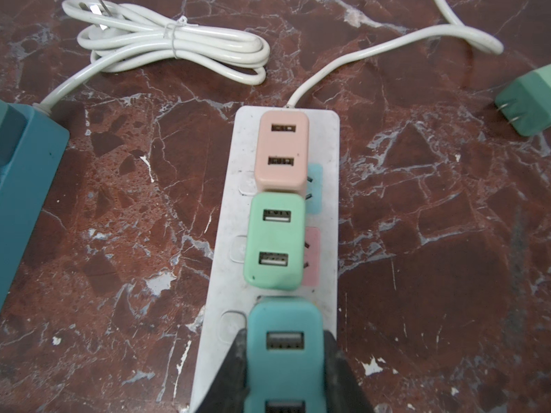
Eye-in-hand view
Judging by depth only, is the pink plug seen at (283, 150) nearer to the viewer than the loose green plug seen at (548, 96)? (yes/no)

Yes

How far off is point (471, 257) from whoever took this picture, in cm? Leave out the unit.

16.7

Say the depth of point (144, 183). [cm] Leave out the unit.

19.9

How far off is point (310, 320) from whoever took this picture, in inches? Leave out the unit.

3.1

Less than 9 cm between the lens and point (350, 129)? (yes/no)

No

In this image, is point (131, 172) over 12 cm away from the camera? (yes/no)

Yes

